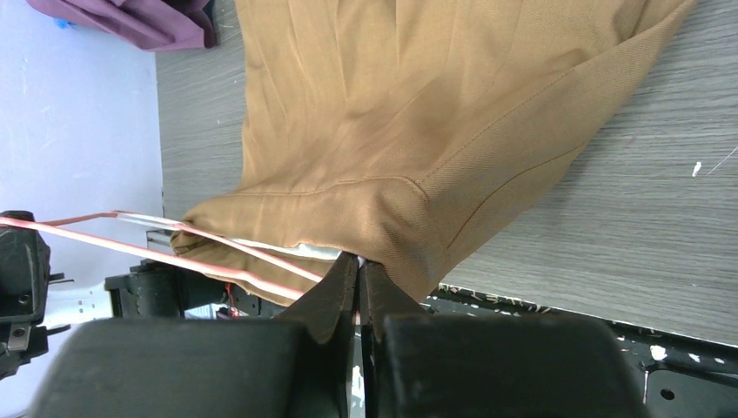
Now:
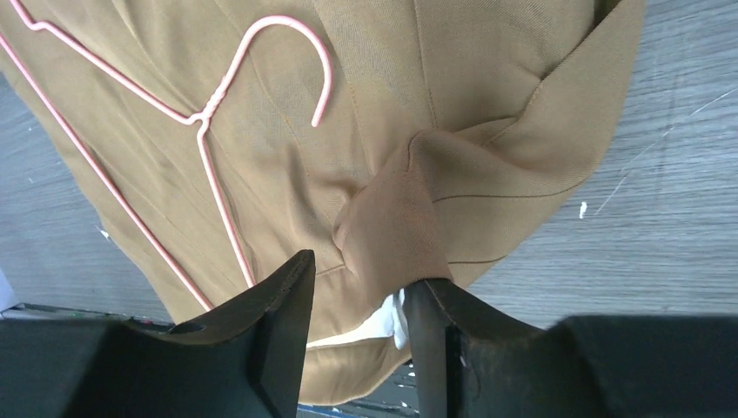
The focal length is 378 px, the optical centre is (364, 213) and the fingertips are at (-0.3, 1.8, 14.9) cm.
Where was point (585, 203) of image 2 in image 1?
[700, 162]
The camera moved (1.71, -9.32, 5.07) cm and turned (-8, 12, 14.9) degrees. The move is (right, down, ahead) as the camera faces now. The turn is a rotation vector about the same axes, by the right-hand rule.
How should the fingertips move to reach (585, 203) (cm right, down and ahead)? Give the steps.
In image 1: (700, 162)
Lens distortion: small
Corrected for the turn = (700, 162) rotated by (8, -12, -14.9) degrees = (563, 51)
Shift in y = 51 - 203 = -152 px
Pixels from centre = 51 - 213 = -162 px
Depth = (focal length * move down - pixels from centre * move ahead) / shift = (378 * (-9.32) - (-162) * 5.07) / (-152) = (-3522.96 - (-821.34)) / (-152) = -2701.62 / (-152) = 17.8 cm
Right of the camera = (x - centre x) * depth / focal length = (585 - 364) * 17.8 / 378 = 10.4 cm
Down from the camera = (y - centre y) * depth / focal length = (203 - 213) * 17.8 / 378 = -0.5 cm
From the fingertips = (right, down, depth) - fingertips = (10.4, -0.5, 17.8) - (-0.3, 1.8, 14.9) = (10.7, -2.3, 2.9) cm
Between the fingers? no
